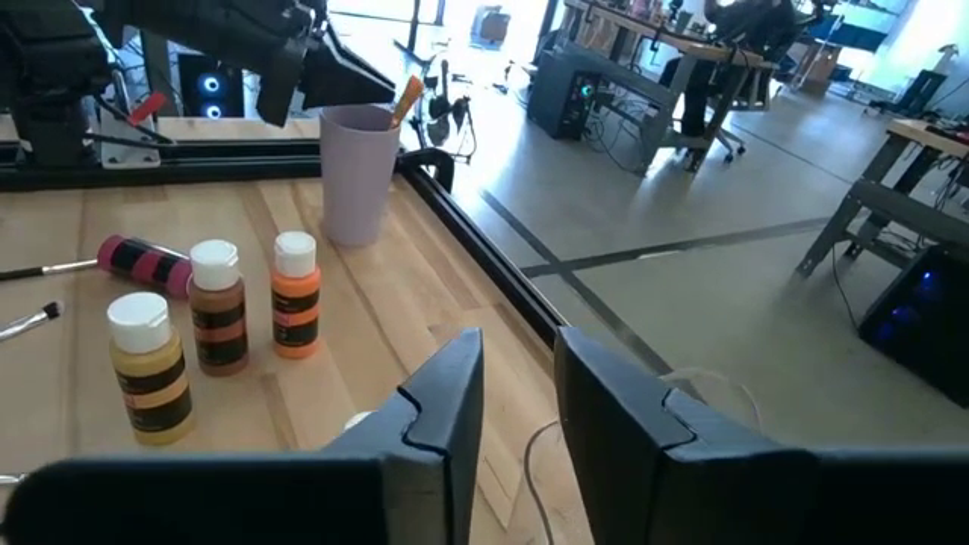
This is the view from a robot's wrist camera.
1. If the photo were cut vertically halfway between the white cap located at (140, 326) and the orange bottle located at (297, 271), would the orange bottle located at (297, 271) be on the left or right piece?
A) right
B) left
A
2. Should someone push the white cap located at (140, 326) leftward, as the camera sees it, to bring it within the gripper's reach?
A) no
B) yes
A
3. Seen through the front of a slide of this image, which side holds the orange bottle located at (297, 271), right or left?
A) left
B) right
A
